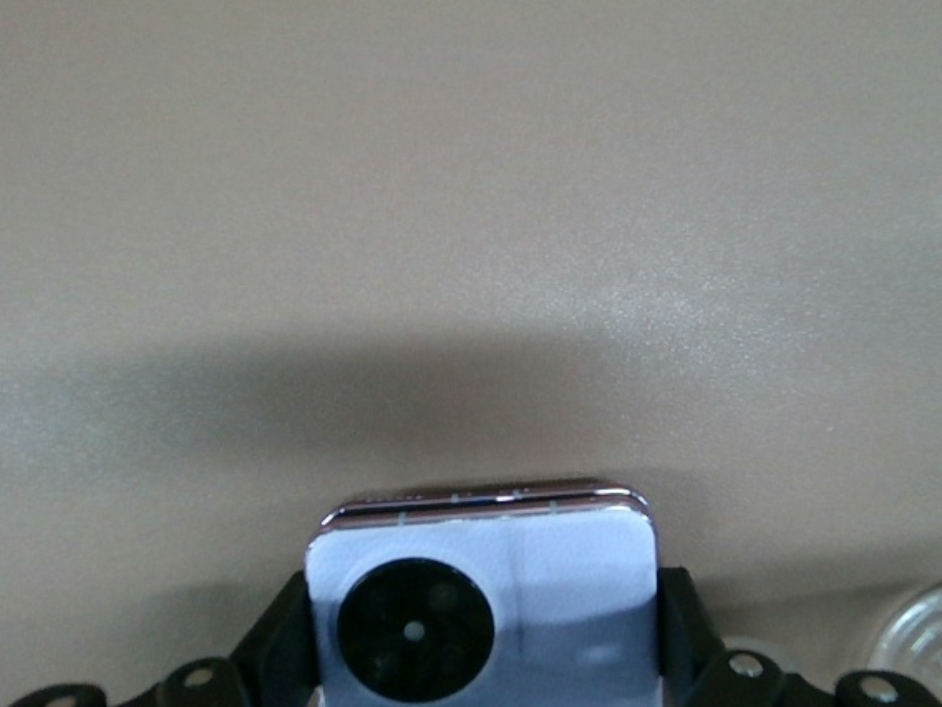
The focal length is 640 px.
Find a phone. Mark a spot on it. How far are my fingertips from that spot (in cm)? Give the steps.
Where the fingertips would meet: at (492, 588), depth ~ 16.4 cm
Phone: at (485, 618), depth ~ 13.3 cm
Forward = object depth - fingertip depth = 13.3 - 16.4 = -3.1 cm
Right of the fingertips ~ 0.0 cm
Down from the fingertips ~ -0.5 cm
Total distance = sqrt(forward**2 + right**2 + down**2) = sqrt((-3.1)**2 + 0.0**2 + (-0.5)**2) = 3.1 cm
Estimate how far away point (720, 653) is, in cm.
11.4
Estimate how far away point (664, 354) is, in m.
0.159
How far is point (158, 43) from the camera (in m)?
0.157
